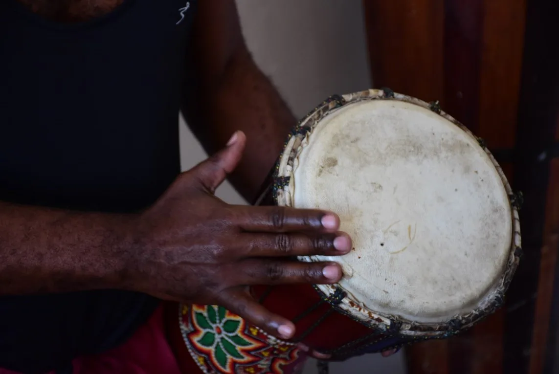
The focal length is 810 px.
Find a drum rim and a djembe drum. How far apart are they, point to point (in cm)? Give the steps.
Drum rim: pixel (347, 300), depth ≈ 64.7 cm
Djembe drum: pixel (391, 229), depth ≈ 66.0 cm
Gap in the image plane ≈ 6.8 cm
Depth gap = 66.0 - 64.7 = 1.3 cm
Distance = √(gap in the image plane² + depth gap²) = √(6.8² + 1.3²) = 6.9 cm
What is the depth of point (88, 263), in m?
0.628
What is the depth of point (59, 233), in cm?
62.9
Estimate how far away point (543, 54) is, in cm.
86.2
